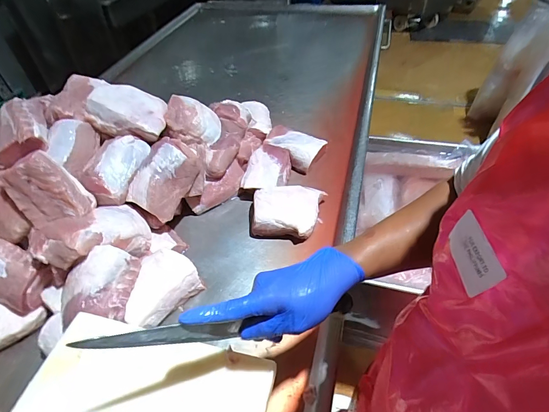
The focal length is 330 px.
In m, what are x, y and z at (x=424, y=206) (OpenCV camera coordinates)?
(0.189, 0.000, 0.410)

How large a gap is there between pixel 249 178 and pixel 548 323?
71.3 centimetres

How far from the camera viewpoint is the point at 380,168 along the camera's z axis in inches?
47.56

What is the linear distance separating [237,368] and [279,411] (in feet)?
0.652

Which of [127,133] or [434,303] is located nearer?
[434,303]

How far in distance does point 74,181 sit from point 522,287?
726mm

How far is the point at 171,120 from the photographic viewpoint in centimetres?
77.8

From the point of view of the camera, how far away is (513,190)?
19.0 cm

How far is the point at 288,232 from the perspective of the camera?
75.5 centimetres

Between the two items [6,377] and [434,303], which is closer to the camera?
[434,303]

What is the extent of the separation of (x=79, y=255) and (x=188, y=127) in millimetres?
379

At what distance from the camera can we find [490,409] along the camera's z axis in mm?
176

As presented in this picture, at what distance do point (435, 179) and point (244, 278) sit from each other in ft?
2.720

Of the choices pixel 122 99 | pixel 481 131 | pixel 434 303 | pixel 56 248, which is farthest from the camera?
pixel 481 131

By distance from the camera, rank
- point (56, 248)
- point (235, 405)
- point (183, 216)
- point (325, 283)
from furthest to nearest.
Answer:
point (183, 216) → point (56, 248) → point (235, 405) → point (325, 283)

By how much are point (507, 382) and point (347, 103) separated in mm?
1198

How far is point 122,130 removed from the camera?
72.9cm

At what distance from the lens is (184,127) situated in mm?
793

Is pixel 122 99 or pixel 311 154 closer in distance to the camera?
pixel 122 99

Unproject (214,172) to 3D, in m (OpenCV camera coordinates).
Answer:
(-0.151, -0.085, 0.818)

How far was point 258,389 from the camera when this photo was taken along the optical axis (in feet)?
1.290

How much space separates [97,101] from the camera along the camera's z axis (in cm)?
71.9

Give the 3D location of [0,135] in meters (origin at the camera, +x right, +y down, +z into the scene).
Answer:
(-0.560, -0.145, 0.664)
